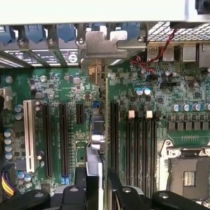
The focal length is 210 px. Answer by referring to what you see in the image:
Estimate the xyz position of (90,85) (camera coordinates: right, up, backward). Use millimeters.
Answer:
(-18, 24, -256)

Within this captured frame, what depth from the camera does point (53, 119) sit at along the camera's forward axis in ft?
0.827

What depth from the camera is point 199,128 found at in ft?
0.880

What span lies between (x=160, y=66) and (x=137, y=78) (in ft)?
0.103

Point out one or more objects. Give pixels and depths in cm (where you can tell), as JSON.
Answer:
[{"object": "gpu", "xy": [95, 138]}, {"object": "processor socket", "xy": [189, 173], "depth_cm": 27.7}]

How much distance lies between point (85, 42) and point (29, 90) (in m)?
0.133

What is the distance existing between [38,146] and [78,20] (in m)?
0.189

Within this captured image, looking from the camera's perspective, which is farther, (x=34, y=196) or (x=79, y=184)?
(x=79, y=184)

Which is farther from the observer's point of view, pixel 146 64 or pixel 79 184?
pixel 146 64

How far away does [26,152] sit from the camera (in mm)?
238

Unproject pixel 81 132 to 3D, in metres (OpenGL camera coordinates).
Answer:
(-0.029, -0.034, -0.258)

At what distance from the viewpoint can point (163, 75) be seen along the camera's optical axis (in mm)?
261

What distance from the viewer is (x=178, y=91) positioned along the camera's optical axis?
0.882 ft

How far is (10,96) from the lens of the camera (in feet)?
0.765

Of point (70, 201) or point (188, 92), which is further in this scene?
point (188, 92)

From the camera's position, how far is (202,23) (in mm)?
118

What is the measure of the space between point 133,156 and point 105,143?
0.132 meters

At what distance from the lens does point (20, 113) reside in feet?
0.800
